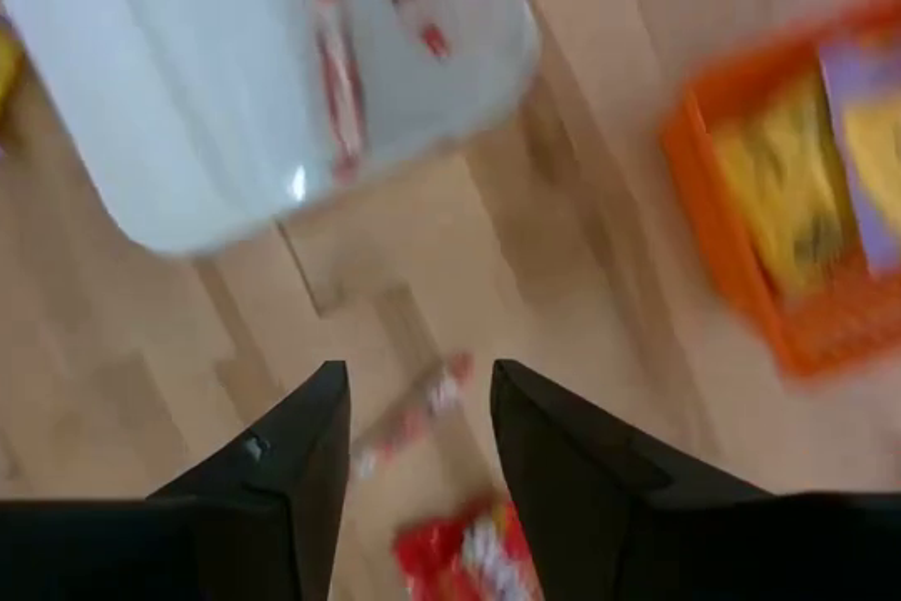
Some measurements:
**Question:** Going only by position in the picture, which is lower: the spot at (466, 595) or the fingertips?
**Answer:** The spot at (466, 595)

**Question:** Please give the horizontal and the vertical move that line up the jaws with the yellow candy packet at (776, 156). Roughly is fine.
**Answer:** Right by 141mm, then up by 35mm

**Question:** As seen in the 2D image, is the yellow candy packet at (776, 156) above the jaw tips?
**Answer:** Yes

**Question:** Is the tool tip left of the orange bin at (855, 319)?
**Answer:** Yes

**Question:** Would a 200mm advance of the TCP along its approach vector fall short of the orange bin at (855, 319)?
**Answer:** No

